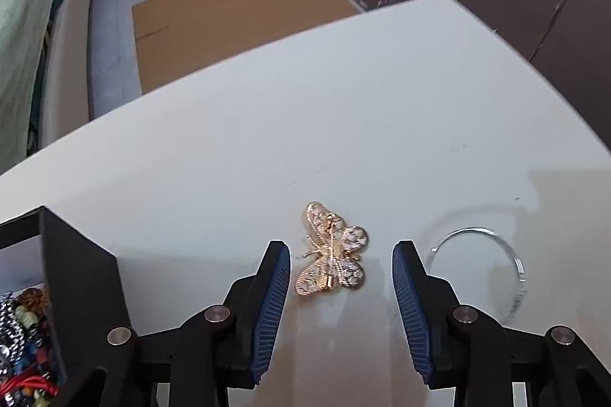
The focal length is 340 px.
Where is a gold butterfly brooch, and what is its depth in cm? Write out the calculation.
Location: (332, 251)
Endpoints: (327, 292), (339, 214)
Apparent size = √((339 − 327)² + (292 − 214)²) = 79 px
Physical size ≈ 3.5 cm
Depth = focal length × physical size ÷ apparent size = 340 × 3.5 ÷ 79 = 15.1 cm
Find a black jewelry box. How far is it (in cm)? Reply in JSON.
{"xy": [63, 276], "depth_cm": 7.9}
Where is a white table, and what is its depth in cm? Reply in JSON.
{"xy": [336, 112], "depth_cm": 18.3}
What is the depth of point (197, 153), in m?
0.163
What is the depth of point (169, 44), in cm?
83.6
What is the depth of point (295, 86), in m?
0.190
